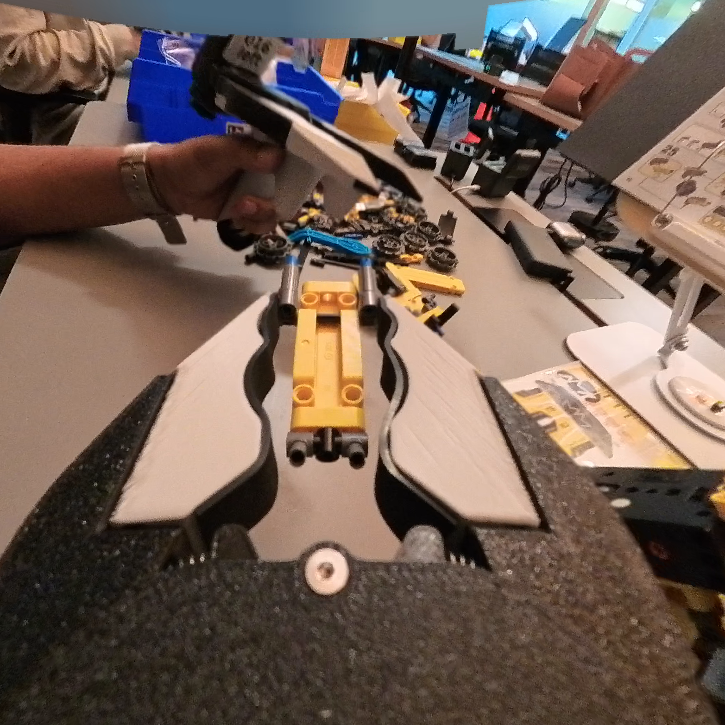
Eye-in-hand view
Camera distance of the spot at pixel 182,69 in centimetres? ~42.5 cm
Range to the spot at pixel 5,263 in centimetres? ~103.9 cm
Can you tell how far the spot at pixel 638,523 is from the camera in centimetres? ~17.2 cm
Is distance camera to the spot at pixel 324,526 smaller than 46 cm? yes
